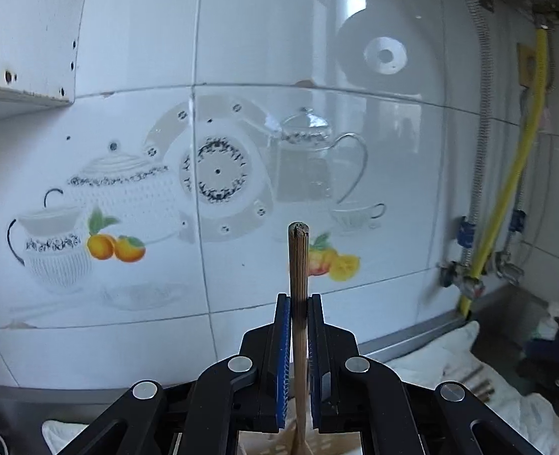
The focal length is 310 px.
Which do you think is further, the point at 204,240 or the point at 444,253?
the point at 444,253

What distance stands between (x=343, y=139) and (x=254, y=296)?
21.1 centimetres

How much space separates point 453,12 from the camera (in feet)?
1.057

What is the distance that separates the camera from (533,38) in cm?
38.1

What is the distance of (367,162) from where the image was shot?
0.352 m

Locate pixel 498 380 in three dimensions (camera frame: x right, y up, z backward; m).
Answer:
(0.416, -0.300, -0.431)

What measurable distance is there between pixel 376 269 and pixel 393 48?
0.294 metres

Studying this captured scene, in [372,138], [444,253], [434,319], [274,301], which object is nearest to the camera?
[372,138]

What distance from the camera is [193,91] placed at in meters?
0.271

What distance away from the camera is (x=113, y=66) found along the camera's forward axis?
0.236m

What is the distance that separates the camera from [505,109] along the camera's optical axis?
1.339ft

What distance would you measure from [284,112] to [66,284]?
0.306m

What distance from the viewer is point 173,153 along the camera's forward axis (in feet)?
0.931

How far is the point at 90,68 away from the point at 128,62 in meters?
0.041

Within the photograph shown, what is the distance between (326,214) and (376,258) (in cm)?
10.5

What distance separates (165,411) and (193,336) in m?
0.310

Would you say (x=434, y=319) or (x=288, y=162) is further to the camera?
(x=434, y=319)

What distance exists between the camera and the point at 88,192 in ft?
0.872

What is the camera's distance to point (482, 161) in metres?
0.360

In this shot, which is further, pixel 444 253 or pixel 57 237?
pixel 444 253

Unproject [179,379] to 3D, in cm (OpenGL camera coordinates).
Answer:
(-13.8, -20.4, -36.6)

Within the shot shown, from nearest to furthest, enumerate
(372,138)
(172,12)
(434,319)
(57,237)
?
(172,12), (57,237), (372,138), (434,319)

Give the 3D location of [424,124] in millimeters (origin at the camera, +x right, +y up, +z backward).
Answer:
(192, 138, -363)
